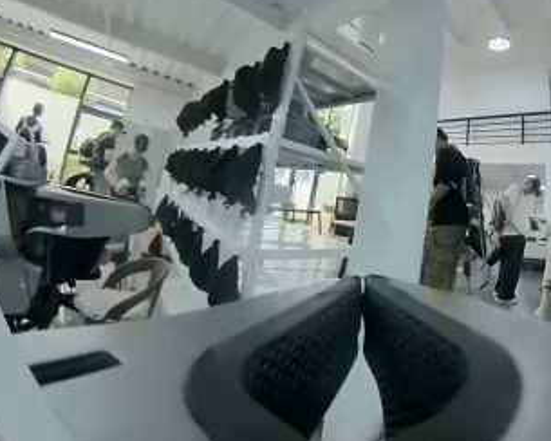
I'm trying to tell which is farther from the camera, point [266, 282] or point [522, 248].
point [522, 248]
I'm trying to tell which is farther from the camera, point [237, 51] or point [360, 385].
point [237, 51]
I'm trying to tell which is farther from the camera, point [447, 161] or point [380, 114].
point [447, 161]
